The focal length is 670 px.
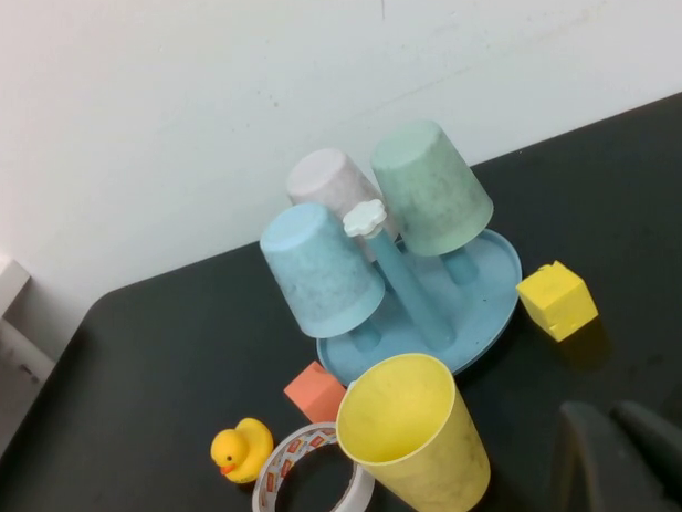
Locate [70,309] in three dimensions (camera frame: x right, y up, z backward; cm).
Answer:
(-40.0, -7.9, -98.5)

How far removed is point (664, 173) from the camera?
1.767 ft

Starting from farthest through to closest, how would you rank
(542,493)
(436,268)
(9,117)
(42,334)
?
(42,334) → (9,117) → (436,268) → (542,493)

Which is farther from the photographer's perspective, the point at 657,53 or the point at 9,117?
the point at 9,117

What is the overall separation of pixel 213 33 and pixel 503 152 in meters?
0.30

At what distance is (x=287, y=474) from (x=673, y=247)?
32.3 centimetres

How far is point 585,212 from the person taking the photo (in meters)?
0.55

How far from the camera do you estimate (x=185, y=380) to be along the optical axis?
2.189 feet

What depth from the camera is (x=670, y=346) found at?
42.6cm

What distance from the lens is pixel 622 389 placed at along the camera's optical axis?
0.42m

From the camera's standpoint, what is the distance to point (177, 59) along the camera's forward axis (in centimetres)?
65.6

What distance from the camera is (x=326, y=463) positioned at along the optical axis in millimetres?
487

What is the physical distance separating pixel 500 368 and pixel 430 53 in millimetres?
299

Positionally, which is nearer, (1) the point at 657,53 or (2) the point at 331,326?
(2) the point at 331,326

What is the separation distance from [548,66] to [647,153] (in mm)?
117

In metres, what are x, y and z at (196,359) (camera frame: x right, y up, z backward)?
(-0.149, -0.107, -0.684)

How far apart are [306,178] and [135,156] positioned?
331mm

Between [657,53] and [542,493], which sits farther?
[657,53]

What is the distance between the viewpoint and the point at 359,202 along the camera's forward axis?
1.647ft

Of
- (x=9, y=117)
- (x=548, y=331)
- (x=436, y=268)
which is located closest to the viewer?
(x=548, y=331)

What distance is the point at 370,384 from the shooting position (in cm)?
41.3

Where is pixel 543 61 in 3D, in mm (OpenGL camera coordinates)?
(180, 174, -607)

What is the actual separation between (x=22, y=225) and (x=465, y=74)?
598 millimetres
